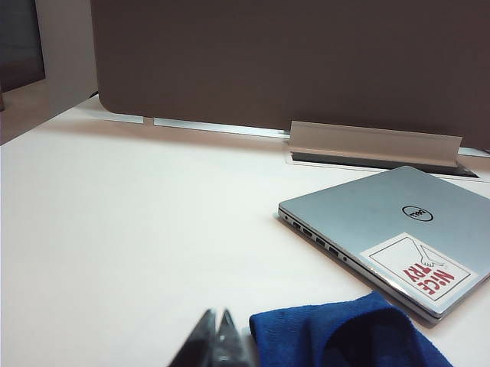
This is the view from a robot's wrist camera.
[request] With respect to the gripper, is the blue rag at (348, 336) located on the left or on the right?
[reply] Right
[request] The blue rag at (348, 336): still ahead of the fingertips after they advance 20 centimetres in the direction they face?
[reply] Nope
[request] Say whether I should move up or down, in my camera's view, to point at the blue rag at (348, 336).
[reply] Down
